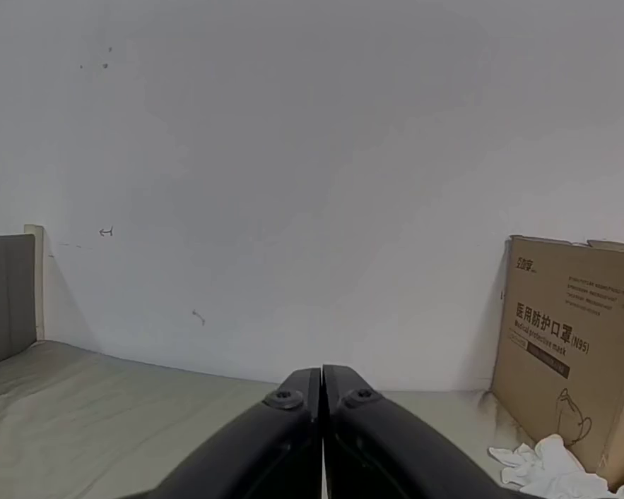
Input: Give an estimate of the distance between the spot at (33, 90) and the spot at (402, 397). Report lengths in mm. Answer in JSON.
Output: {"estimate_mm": 1602}
Input: Estimate, in the real 3D scene, the distance from the spot at (468, 380) to the spot at (42, 11). Report lengths in mm. Answer in JSON.
Output: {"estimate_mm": 1997}
Input: For this image, is the spot at (468, 380) less than 2000 mm away from the camera? Answer in JSON.
Output: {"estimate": true}
Input: What is the true 3D distance from the spot at (324, 13) to the spot at (231, 329)? Report lengths in mm. Answer in JSON.
Output: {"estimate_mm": 1004}
